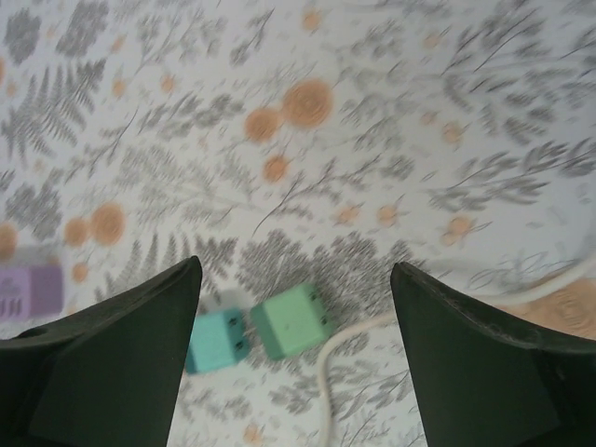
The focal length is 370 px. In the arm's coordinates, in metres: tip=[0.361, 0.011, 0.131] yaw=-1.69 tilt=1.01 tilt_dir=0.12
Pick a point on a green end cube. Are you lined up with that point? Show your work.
Green end cube: pixel (291, 320)
Where the gripper would land if it went straight down: (357, 265)
Error right in the image ≈ -0.039 m
Error up in the image ≈ -0.037 m
Image right, in the arm's axes = (cos(yaw), sin(yaw)) = (cos(-1.69), sin(-1.69)) = (-0.119, -0.993)
Image up, in the arm's axes = (-sin(yaw), cos(yaw)) = (0.993, -0.119)
Move = error right × image right + error up × image up = -0.039 × (-0.119, -0.993) + (-0.037) × (0.993, -0.119) = (-0.032, 0.043) m
Goal = tip + move = (0.361, 0.011) + (-0.032, 0.043) = (0.329, 0.054) m
Distance to move = √((-0.032)² + 0.043²) = 0.054 m
Lined up (within 0.02 m)? 0.054 ≥ 0.02, so no
